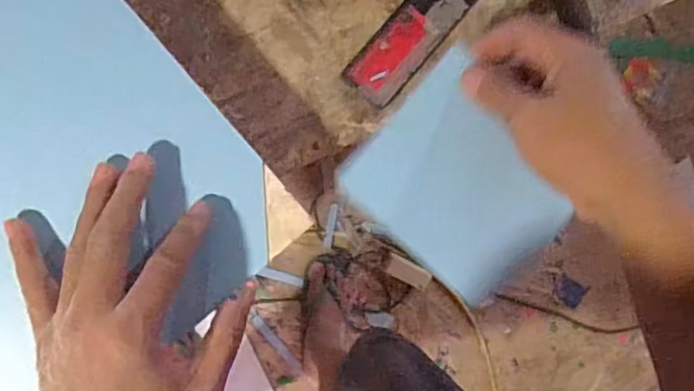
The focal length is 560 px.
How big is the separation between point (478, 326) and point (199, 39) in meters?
1.017

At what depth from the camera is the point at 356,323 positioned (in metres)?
1.236

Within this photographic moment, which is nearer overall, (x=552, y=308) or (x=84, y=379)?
(x=84, y=379)

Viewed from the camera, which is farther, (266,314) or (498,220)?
(266,314)

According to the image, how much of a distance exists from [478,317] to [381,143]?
985 millimetres

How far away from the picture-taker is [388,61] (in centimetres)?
42.0

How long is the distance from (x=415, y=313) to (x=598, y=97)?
100.9cm

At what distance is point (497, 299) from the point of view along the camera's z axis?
4.098 feet

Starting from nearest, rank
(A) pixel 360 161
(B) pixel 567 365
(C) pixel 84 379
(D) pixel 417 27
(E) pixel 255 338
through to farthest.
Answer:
(C) pixel 84 379 < (A) pixel 360 161 < (D) pixel 417 27 < (E) pixel 255 338 < (B) pixel 567 365

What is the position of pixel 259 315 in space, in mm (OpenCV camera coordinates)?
(-181, 249, 1185)

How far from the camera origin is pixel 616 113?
301 mm

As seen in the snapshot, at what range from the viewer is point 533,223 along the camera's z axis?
37.0cm

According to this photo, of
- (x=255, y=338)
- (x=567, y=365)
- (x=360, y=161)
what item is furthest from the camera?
(x=567, y=365)

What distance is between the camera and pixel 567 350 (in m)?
1.310

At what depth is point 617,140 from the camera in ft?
0.987

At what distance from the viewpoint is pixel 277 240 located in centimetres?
37.3

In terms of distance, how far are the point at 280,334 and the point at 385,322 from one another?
0.758ft

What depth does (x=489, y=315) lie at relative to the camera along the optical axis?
4.108ft

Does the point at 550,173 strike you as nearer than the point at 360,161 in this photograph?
Yes

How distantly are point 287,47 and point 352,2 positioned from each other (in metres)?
0.061

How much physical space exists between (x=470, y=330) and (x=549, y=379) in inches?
10.19

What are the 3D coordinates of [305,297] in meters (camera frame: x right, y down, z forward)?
(-0.088, 0.217, 1.211)

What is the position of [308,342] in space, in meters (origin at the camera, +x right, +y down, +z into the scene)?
(-0.081, 0.310, 1.205)
